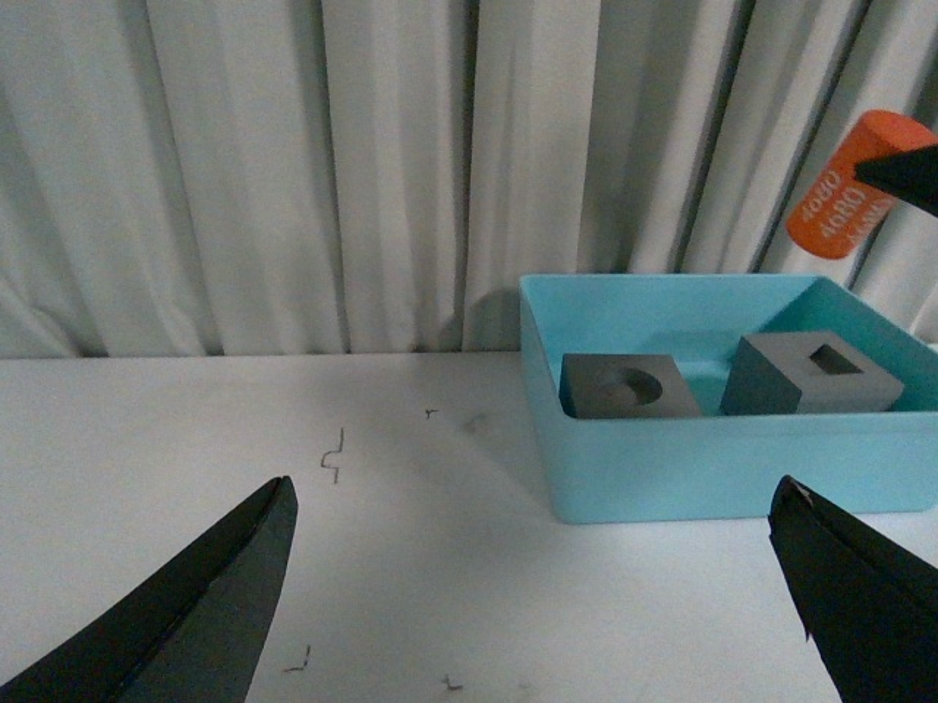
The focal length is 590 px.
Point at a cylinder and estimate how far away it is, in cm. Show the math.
Position in the image: (847, 185)
Edges: (827, 161), (890, 207)
Size in pixels = sqrt((890 - 827)^2 + (207 - 161)^2) = 78 px
Actual size ≈ 3.7 cm
Depth = focal length * actual size / size in pixels = 590 * 3.7 / 78 = 28.0 cm
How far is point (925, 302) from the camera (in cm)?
63.8
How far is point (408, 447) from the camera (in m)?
0.507
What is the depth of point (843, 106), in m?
0.513
